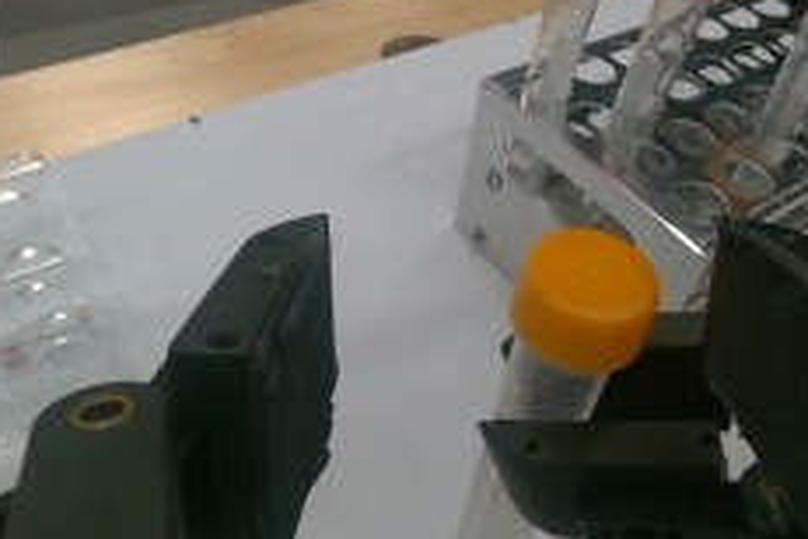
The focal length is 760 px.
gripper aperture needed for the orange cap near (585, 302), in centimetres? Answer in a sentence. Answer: The breadth of the orange cap near (585, 302) is about 2.1 centimetres.
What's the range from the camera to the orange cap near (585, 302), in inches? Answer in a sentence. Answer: Along the camera's viewing axis, the orange cap near (585, 302) is 4.4 inches out.
